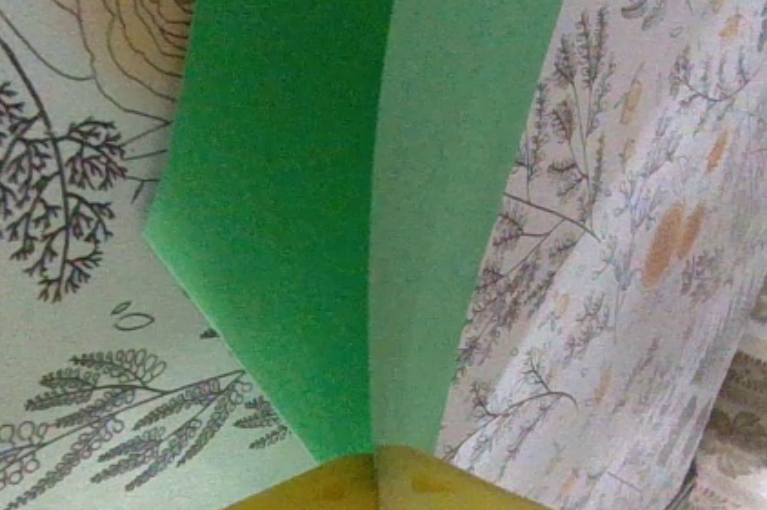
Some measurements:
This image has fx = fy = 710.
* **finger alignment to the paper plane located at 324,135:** Left: 7 millimetres / up: 44 millimetres.
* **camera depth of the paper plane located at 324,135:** 86 millimetres.
